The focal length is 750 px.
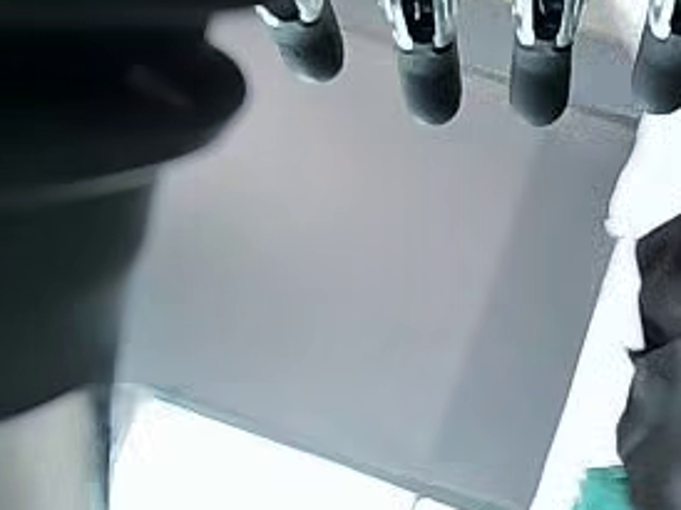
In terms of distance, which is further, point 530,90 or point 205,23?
point 530,90

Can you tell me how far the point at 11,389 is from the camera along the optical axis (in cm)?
8.4

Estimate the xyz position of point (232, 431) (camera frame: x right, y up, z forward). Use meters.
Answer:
(-0.209, -0.354, 1.555)

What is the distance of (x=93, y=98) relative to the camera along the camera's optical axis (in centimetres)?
6.8

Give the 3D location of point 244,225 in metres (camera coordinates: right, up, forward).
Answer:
(-0.177, 0.056, 1.521)

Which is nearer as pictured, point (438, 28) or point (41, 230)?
point (41, 230)

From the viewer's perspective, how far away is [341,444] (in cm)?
148.9

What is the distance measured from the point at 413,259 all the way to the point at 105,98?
1.399 meters

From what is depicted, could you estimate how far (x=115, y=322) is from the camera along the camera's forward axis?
8.7 cm

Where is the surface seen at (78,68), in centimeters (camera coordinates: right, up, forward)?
(-2.0, 1.5, 6.7)

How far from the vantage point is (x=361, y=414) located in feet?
4.852

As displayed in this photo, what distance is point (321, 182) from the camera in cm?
149.1

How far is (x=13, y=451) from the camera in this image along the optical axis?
89 millimetres

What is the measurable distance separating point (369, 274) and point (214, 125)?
1.403 metres

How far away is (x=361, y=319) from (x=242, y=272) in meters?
0.248

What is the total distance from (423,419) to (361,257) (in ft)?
1.111

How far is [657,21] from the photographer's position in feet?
0.461

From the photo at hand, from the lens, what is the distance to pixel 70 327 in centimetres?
8.2

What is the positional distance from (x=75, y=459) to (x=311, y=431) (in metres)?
1.443

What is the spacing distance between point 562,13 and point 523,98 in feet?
0.091

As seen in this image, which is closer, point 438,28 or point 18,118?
point 18,118
